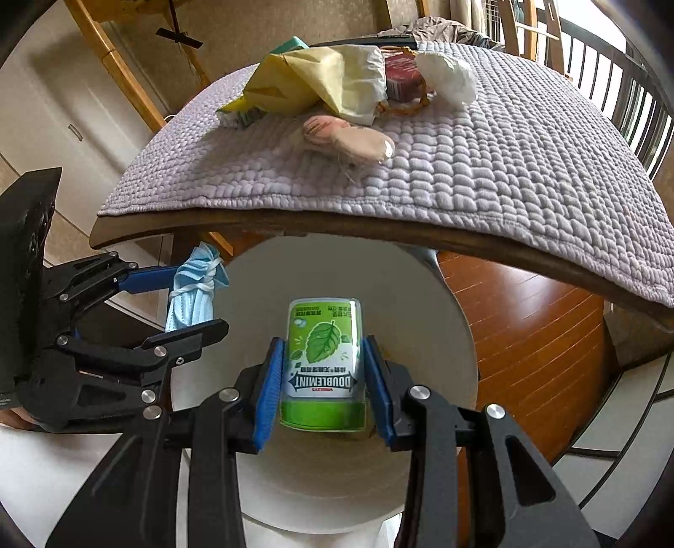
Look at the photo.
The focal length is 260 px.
Depth-wise, which is further back, the point at column 168, row 346 or the point at column 440, row 291?
The point at column 440, row 291.

So how far away from us is the green Doublemint gum bottle at pixel column 323, row 362 in this picture?
Roughly 10.6 cm.

What's the length of the vector from the green Doublemint gum bottle at pixel column 323, row 362 to the point at column 428, row 411?
Roughly 5.1 cm.

Please estimate how far the point at column 449, row 113 lies from the point at column 295, row 114.
Roughly 14.0 cm.

Quick one: the point at column 428, row 411 or the point at column 173, row 162, which is farther out from the camera?
The point at column 173, row 162.

